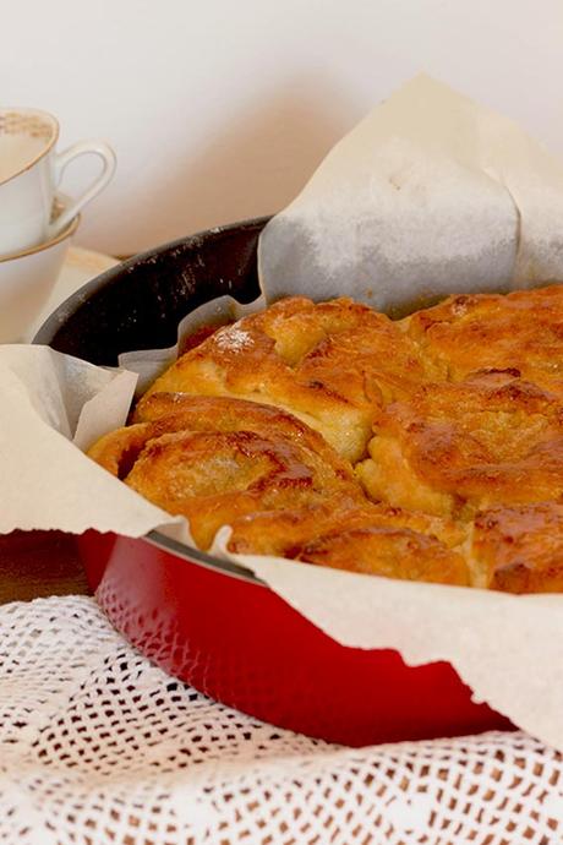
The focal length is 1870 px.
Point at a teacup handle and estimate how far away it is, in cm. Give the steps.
Position in the image: (94, 185)
Endpoints: (54, 236), (99, 141)
Span in pixels = √((99 − 54)² + (236 − 141)²) = 105 px
Actual span ≈ 4.4 cm
Depth = focal length × actual span ÷ span in pixels = 1870 × 4.4 ÷ 105 = 78.4 cm
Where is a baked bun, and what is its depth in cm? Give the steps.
Position in the image: (307, 366)
Endpoints: (160, 376), (435, 374)
Span in pixels = √((435 − 160)² + (376 − 374)²) = 275 px
Actual span ≈ 9.9 cm
Depth = focal length × actual span ÷ span in pixels = 1870 × 9.9 ÷ 275 = 67.3 cm
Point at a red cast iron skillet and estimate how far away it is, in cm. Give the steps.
Position in the image: (219, 593)
Endpoints: (102, 277), (329, 740)
Span in pixels = √((329 − 102)² + (740 − 277)²) = 516 px
Actual span ≈ 15.8 cm
Depth = focal length × actual span ÷ span in pixels = 1870 × 15.8 ÷ 516 = 57.3 cm
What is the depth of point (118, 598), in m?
0.599
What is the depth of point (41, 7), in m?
0.832
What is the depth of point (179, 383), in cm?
67.7
